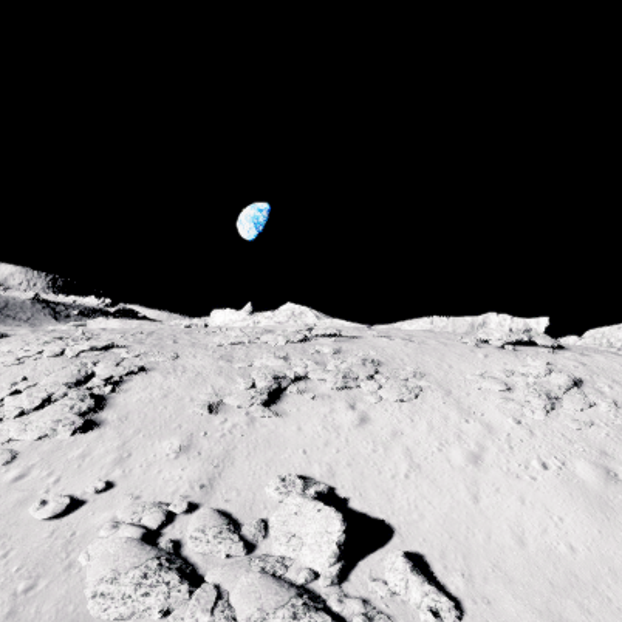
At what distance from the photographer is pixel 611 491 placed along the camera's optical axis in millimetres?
16239

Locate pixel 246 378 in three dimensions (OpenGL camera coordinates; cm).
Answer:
(-270, -292, -2320)

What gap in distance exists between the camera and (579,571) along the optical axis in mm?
13437

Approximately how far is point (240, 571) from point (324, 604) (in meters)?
2.18

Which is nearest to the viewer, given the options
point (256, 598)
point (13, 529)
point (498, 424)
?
point (256, 598)

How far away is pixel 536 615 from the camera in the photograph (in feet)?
40.1

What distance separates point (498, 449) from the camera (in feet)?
60.7

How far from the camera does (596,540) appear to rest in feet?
47.2

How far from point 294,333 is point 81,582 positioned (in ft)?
61.4

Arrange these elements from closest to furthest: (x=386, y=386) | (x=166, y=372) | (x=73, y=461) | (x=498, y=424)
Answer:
(x=73, y=461) → (x=498, y=424) → (x=386, y=386) → (x=166, y=372)

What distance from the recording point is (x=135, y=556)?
13.5 meters

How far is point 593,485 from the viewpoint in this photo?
16534 millimetres

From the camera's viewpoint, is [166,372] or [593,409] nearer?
[593,409]

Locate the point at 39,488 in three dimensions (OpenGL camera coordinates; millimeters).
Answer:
(-7959, -5176, -16767)

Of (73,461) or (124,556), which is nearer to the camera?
(124,556)

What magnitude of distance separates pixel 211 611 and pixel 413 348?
59.8ft

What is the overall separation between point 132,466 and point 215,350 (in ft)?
39.4

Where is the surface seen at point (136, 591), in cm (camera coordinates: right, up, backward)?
(-376, -619, -1259)

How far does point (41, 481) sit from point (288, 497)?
25.5ft

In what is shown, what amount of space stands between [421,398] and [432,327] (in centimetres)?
1605

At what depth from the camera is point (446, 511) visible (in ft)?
51.3

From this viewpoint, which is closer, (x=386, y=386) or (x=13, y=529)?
(x=13, y=529)

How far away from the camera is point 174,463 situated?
58.3ft
